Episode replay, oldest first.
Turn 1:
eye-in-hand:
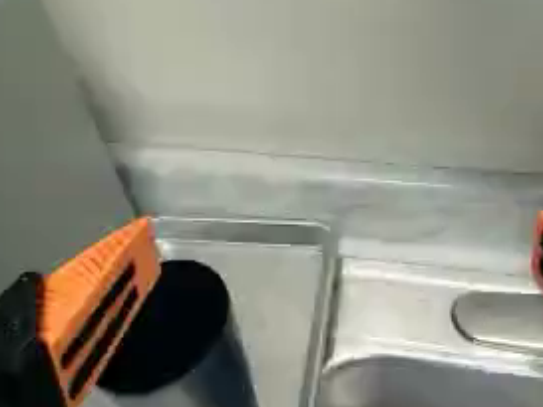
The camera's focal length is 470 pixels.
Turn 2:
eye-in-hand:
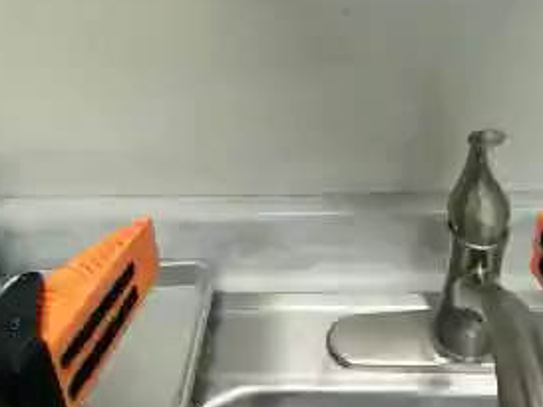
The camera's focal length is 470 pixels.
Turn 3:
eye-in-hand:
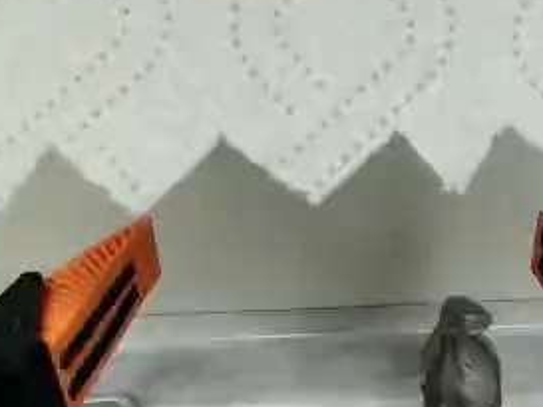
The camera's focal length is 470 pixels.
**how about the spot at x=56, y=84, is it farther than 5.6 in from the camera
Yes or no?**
no

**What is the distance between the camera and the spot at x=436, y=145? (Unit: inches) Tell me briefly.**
That's 2.5 in.

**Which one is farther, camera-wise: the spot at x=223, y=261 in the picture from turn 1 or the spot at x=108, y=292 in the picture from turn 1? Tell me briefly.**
The spot at x=223, y=261 in the picture from turn 1 lies farther out.

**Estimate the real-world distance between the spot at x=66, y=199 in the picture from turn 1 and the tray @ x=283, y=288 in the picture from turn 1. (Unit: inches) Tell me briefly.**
The distance is about 8.9 in.

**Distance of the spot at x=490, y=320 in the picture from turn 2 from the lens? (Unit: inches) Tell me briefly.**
Close to 11.0 in.

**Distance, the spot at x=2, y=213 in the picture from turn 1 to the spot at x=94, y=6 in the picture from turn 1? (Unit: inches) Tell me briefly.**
About 8.1 in, straight-line.

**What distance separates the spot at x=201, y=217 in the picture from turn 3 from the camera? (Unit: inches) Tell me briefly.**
Estimated at 14.6 in.

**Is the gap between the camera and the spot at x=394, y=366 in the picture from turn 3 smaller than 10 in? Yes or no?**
no

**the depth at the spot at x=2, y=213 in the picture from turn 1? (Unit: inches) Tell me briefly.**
Roughly 15.5 in.

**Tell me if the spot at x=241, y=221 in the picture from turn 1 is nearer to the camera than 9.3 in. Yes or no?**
no

